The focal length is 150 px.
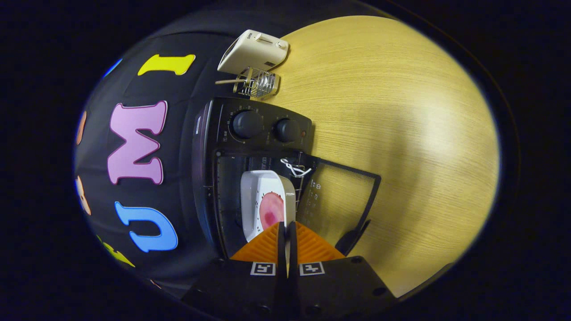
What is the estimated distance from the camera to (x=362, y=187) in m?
0.214

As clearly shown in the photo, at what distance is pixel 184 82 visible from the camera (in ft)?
1.257

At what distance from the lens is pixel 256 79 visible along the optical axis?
1.109 ft

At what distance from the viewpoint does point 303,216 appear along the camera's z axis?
0.311m

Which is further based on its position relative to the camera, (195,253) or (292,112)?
(195,253)

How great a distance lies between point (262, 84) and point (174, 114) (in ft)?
1.257

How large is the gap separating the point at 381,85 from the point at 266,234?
0.279 metres

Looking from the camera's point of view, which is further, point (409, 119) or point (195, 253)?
point (195, 253)

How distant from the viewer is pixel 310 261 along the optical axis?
7.5cm

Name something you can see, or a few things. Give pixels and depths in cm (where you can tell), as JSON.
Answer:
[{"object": "white toaster", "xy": [255, 51]}, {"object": "wire rack", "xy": [299, 178]}, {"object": "wooden table", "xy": [392, 116], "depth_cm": 16.6}, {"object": "small wire holder", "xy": [260, 84]}, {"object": "toaster oven", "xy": [214, 146], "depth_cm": 15.0}, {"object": "white dish", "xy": [256, 202]}]

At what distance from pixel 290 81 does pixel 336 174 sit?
10.97 inches

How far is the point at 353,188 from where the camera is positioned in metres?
0.226

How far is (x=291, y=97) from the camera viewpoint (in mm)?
310

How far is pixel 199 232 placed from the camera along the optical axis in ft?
1.746

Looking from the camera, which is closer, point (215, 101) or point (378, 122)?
point (215, 101)

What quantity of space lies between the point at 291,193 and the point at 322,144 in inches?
6.08

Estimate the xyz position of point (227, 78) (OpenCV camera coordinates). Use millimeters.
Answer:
(-280, -452, 499)

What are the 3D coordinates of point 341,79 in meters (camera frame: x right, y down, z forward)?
(0.097, -0.185, 0.212)
